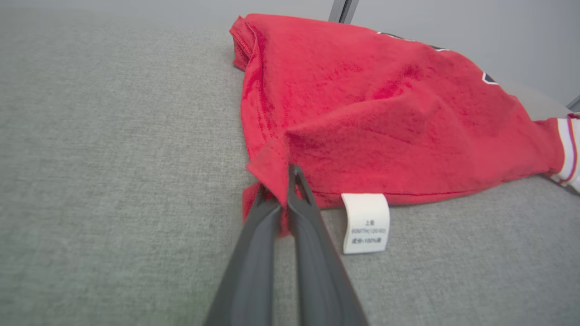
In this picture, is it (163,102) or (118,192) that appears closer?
(118,192)

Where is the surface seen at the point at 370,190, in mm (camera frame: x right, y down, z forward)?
(49, 20, 132)

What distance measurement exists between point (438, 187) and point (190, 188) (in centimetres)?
15.8

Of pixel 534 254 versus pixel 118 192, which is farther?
pixel 534 254

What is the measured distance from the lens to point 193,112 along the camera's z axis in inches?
6.25

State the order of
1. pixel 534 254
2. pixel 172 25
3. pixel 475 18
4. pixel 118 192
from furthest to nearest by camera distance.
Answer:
pixel 475 18 → pixel 172 25 → pixel 534 254 → pixel 118 192

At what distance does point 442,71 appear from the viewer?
0.182 meters

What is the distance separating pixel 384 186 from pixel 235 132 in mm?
103

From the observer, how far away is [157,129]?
14.3 cm

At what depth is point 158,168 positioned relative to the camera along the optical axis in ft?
0.409

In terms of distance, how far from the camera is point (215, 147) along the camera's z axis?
0.142 m

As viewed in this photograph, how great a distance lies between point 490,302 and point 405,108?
0.119 meters

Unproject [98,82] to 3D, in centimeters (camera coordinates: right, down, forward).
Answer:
(-14.6, -5.7, 16.4)

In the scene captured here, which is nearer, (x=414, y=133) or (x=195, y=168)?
(x=195, y=168)

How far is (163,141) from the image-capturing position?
0.137 metres

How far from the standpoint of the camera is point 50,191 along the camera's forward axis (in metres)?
0.105

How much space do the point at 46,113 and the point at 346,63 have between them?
211 millimetres

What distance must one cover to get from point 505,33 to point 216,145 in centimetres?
91.0

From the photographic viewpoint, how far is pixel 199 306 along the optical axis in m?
0.091

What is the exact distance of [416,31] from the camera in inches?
24.41

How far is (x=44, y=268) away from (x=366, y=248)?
146 mm

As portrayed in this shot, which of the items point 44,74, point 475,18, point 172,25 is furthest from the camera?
point 475,18

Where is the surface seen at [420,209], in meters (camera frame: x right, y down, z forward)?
(0.085, 0.034, 0.143)
